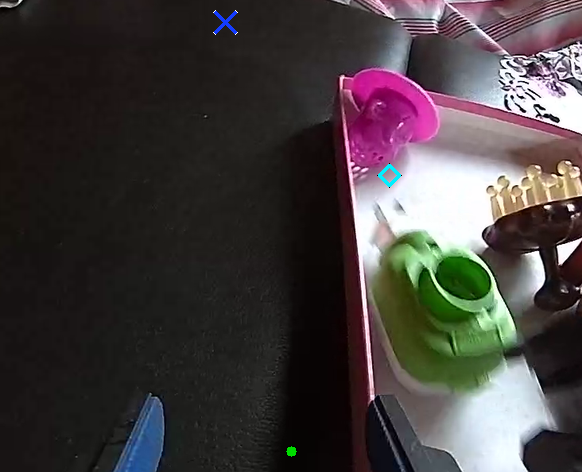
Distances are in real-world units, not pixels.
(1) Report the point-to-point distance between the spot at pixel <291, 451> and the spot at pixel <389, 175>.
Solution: 16.5 cm.
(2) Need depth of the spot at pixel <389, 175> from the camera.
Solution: 27.4 cm.
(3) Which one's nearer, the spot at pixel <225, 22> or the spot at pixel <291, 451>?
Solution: The spot at pixel <291, 451>.
